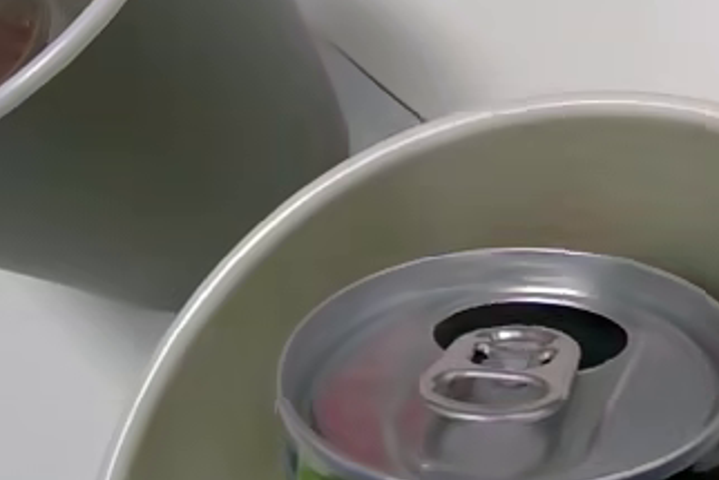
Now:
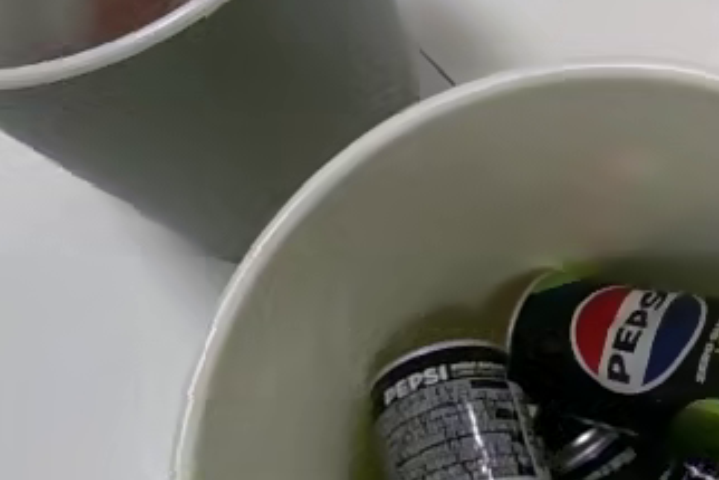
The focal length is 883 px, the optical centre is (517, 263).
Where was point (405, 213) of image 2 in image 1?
[330, 290]
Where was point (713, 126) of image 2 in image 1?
[686, 157]
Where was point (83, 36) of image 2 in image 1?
out of view
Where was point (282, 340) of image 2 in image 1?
[199, 471]
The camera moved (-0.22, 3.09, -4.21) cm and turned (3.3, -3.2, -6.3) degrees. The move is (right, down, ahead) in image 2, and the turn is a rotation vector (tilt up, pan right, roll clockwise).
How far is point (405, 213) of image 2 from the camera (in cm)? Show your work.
Match in image 1: (330, 290)
Lens distortion: small
With the camera's turn undone = (330, 290) rotated by (-3.3, 3.2, 6.3) degrees = (376, 323)
Disparity in y = 323 − 213 = 110 px
Pixels from centre = 323 − 263 = 60 px
Depth = (focal length × move down − pixels from centre × move ahead) / disparity = (883 × 3.09 − 60 × (-4.21)) / 110 = (2728.47 − (-252.6)) / 110 = 2981.07 / 110 = 27.1 cm
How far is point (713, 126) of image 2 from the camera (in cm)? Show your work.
Match in image 1: (686, 157)
Lens distortion: small
With the camera's turn undone = (686, 157) rotated by (-3.3, 3.2, 6.3) degrees = (745, 229)
Disparity in y = 229 − 126 = 103 px
Pixels from centre = 229 − 263 = -34 px
Depth = (focal length × move down − pixels from centre × move ahead) / disparity = (883 × 3.09 − (-34) × (-4.21)) / 103 = (2728.47 − 143.14) / 103 = 2585.33 / 103 = 25.1 cm
